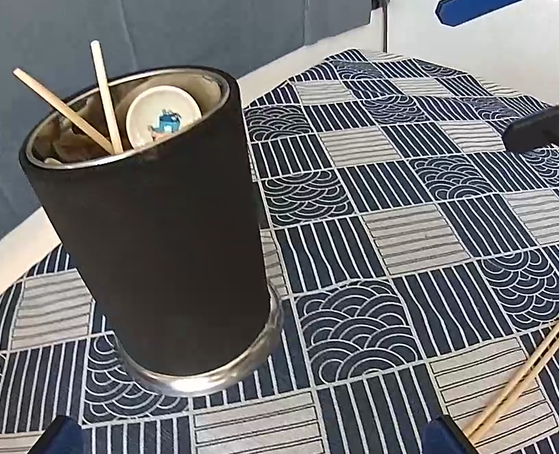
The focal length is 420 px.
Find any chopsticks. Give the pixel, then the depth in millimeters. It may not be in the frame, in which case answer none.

<517, 383>, 226 millimetres

